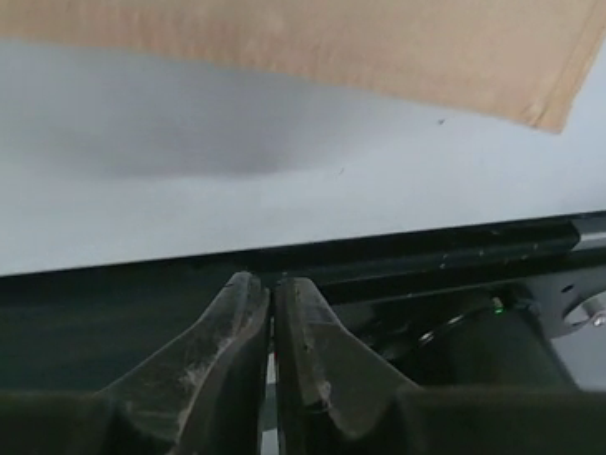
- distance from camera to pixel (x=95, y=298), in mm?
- 183 mm, roughly.
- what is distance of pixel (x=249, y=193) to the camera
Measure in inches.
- It's about 6.9 in away.
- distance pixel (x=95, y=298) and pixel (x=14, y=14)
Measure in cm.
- Approximately 9.2 cm.
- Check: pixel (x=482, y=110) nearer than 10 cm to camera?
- No.
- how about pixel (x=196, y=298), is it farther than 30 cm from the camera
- No.
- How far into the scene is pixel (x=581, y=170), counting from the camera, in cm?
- 22.8 cm from the camera.
